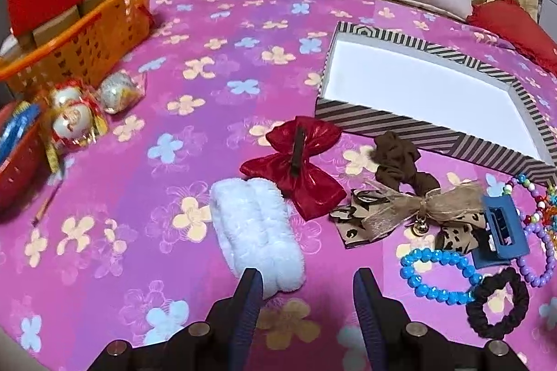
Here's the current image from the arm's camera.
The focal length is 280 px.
The maximum extent of the white scrunchie at x=250, y=213 is roughly 7.9 cm.
In this image, the depth of the orange basket at x=117, y=20 is roughly 29.9 cm.
As far as I can tell, the brown scrunchie at x=395, y=155 is 23.3 cm from the camera.
